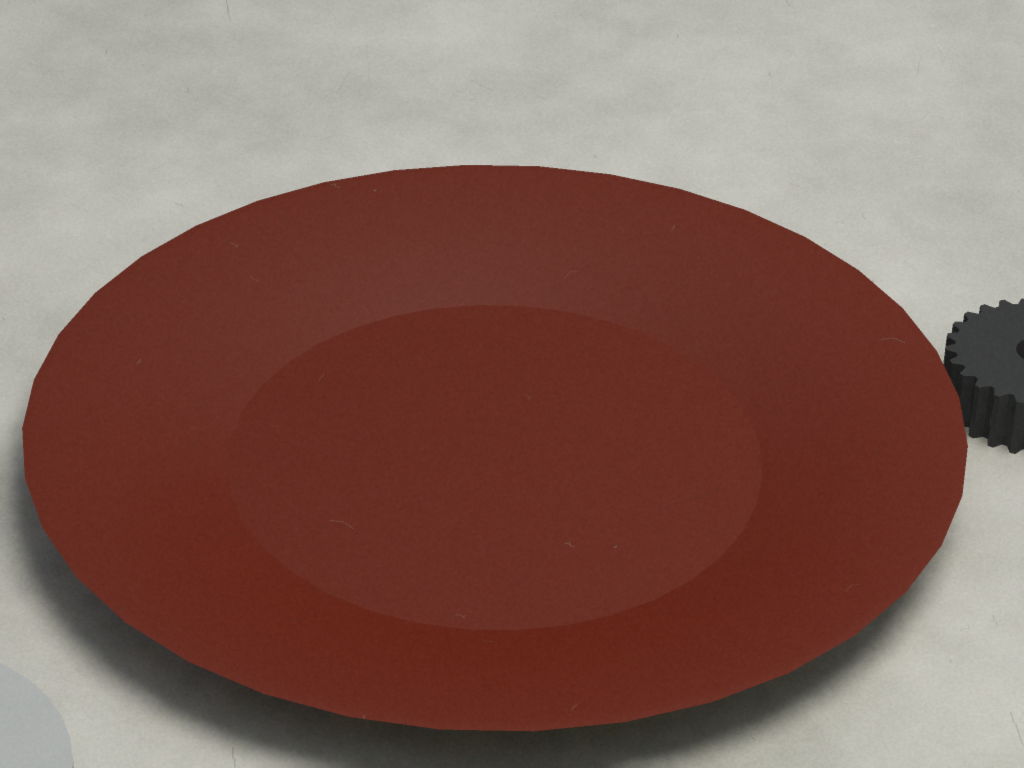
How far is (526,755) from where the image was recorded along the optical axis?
693 millimetres

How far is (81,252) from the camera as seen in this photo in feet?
2.819

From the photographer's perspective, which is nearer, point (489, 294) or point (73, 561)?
point (73, 561)

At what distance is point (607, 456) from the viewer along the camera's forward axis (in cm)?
77.8

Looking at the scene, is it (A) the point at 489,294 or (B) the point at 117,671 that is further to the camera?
(A) the point at 489,294

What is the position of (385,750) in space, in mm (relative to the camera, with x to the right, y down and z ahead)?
(-29, 84, 693)

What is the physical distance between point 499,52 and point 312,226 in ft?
0.449

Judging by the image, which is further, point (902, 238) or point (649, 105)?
point (649, 105)

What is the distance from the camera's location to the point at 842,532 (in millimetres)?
741

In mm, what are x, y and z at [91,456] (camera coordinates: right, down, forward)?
(-106, 18, 758)

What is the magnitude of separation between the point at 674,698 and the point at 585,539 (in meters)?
0.077

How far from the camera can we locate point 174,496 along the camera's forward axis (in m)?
0.754

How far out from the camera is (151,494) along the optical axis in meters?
0.752

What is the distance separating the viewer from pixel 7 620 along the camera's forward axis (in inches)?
28.68

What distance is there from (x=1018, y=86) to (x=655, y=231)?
16.0 centimetres

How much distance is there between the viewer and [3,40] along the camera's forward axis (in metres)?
0.957

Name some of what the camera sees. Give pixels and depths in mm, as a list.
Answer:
- plate (494, 448): 780 mm

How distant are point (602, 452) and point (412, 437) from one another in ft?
0.163
